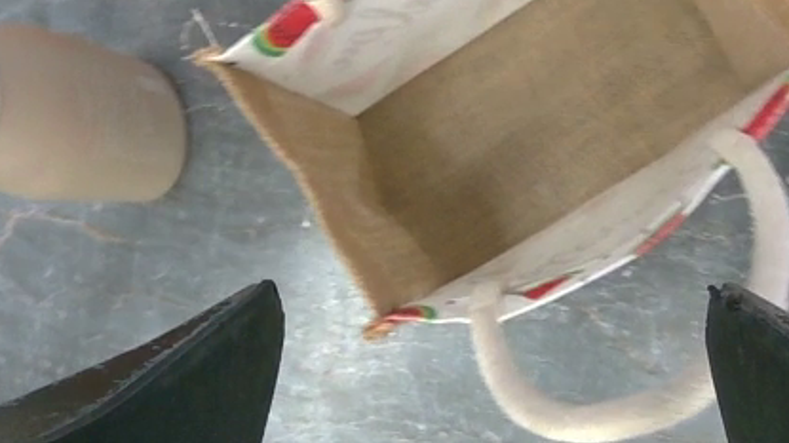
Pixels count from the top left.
Query: Along the approach direction, how far is the white-capped bottle at column 50, row 116 past the fingertips? Answer in m.
Result: 0.172 m from the fingertips.
Query: What's the lateral misalignment of the white-capped bottle at column 50, row 116 relative to the jaws? Answer in m.
Result: 0.205 m to the left or so.
